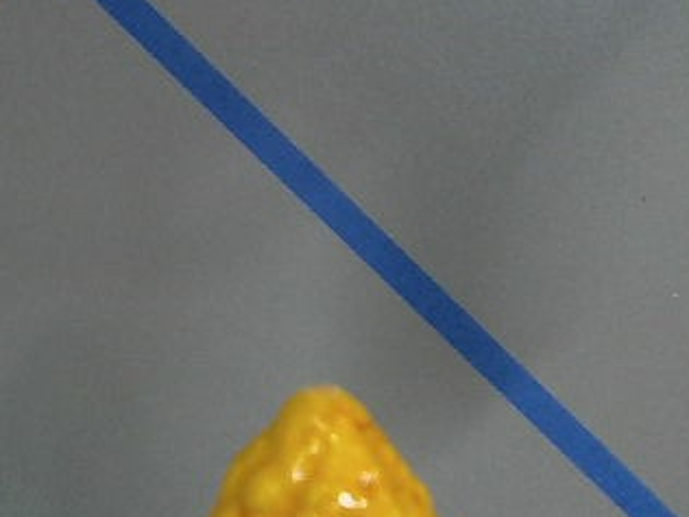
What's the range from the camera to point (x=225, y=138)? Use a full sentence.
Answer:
From the viewpoint of this photo, point (x=225, y=138) is 11.1 inches away.
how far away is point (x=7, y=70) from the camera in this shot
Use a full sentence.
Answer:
The distance from the camera to point (x=7, y=70) is 10.7 inches.
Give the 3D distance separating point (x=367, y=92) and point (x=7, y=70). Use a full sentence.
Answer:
The distance of point (x=367, y=92) from point (x=7, y=70) is about 4.0 inches.
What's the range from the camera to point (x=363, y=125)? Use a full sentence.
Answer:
Point (x=363, y=125) sits 11.2 inches from the camera.
